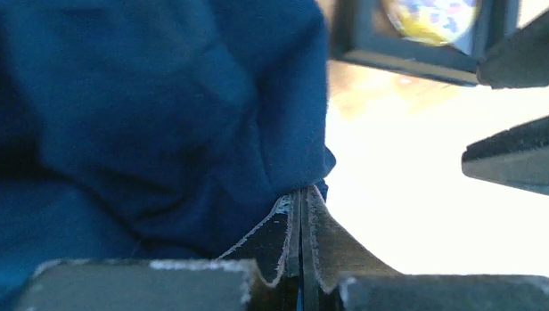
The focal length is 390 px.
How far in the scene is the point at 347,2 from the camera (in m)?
0.140

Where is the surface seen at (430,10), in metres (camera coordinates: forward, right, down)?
(0.145, 0.061, -0.057)

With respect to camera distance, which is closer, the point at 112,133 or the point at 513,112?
the point at 112,133

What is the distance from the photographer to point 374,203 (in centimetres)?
17.1

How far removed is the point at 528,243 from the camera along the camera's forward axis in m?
0.195

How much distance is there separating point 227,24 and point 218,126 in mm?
34

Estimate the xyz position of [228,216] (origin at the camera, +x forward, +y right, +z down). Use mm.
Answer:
(130, -15, 20)

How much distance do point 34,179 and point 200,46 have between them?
0.066m

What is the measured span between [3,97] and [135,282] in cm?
11.2

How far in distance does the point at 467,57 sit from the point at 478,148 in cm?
5.4

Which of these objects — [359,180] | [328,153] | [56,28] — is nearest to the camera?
[56,28]

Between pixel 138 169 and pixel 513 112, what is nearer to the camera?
pixel 138 169

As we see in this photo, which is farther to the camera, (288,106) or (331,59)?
(331,59)

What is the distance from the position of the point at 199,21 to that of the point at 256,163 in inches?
1.92

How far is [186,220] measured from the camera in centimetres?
13.1

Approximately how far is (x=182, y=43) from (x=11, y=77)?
5.0 centimetres

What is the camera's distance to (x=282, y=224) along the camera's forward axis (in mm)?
100

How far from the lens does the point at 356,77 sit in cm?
15.8

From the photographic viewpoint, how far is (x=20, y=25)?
0.115m

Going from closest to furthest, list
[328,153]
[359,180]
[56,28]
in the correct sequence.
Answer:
[56,28] → [328,153] → [359,180]

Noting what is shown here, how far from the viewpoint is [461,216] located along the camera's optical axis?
183mm

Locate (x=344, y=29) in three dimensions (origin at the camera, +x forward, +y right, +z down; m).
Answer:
(0.141, 0.026, -0.047)

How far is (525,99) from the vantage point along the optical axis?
178 mm
